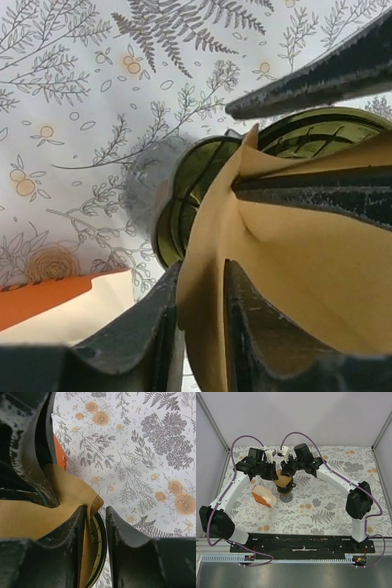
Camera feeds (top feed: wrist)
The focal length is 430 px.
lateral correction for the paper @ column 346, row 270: Right
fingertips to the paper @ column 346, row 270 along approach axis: 1.4 centimeters
